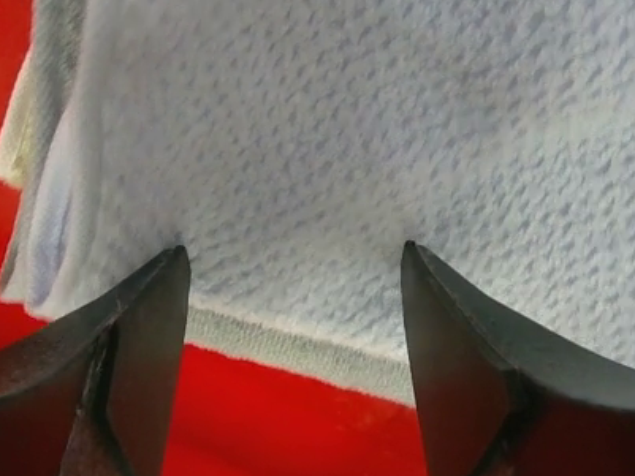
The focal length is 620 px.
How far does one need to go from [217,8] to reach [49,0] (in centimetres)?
4.2

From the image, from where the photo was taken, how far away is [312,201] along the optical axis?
0.151 meters

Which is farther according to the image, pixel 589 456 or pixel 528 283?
pixel 528 283

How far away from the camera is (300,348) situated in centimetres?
17.9

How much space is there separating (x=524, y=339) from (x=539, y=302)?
70 mm

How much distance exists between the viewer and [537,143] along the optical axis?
0.144 meters

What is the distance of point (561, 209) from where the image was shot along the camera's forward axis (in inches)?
5.90

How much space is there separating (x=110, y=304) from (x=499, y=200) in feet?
0.301

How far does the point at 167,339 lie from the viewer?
12.6 centimetres

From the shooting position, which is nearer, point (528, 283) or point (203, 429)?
point (528, 283)

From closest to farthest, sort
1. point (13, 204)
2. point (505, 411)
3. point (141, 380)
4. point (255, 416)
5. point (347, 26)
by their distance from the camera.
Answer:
point (505, 411) < point (141, 380) < point (347, 26) < point (13, 204) < point (255, 416)

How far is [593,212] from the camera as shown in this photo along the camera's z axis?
150mm

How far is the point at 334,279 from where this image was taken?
161 mm

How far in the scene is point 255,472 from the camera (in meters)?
0.242

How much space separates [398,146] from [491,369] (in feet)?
0.237

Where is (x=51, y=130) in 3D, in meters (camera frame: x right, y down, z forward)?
(-0.067, -0.027, 0.153)

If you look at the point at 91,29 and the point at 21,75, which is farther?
the point at 21,75

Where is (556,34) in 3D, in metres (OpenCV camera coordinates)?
(0.052, -0.045, 0.134)

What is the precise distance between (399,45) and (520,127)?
34 millimetres

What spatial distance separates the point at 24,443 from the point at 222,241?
0.310 ft

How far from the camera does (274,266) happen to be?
0.159m

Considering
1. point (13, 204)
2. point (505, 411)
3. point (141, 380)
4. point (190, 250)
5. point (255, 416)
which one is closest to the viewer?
point (505, 411)

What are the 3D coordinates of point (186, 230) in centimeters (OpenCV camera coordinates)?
(-3.3, -0.2, 15.4)
